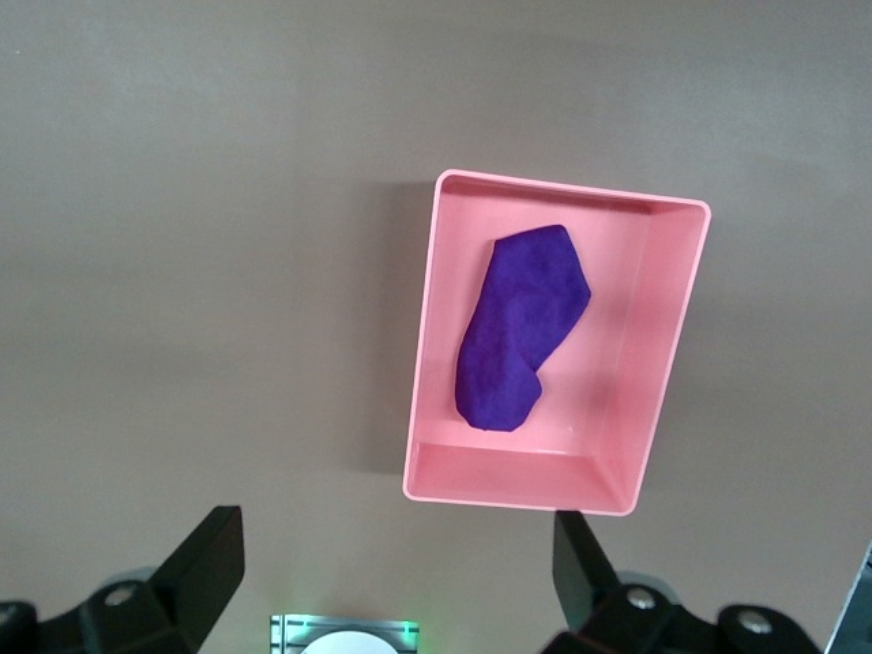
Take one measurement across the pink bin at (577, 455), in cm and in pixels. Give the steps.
True size ≈ 25.8 cm
Edge pixels: (420, 333), (670, 362)
Size in the image = sqrt((670 - 420)^2 + (362 - 333)^2) = 252 px
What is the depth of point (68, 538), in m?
0.647
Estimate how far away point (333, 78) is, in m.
0.505
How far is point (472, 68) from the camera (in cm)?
50.6
